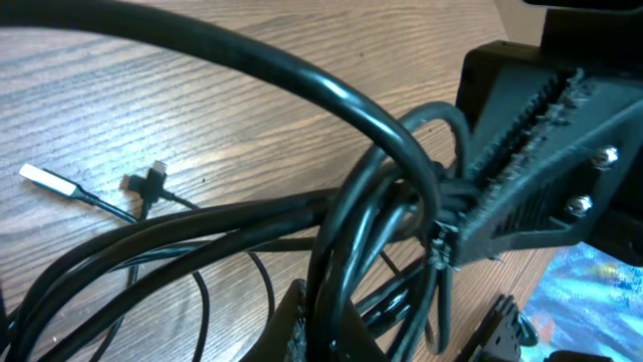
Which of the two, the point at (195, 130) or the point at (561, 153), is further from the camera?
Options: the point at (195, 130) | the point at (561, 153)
the point at (195, 130)
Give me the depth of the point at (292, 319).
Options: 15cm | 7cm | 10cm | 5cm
7cm
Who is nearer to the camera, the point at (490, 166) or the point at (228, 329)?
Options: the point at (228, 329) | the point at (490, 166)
the point at (490, 166)
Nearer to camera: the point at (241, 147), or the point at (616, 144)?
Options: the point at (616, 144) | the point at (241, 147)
the point at (616, 144)
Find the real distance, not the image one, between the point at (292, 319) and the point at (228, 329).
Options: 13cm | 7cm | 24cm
24cm
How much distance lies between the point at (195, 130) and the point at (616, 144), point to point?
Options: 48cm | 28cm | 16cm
28cm
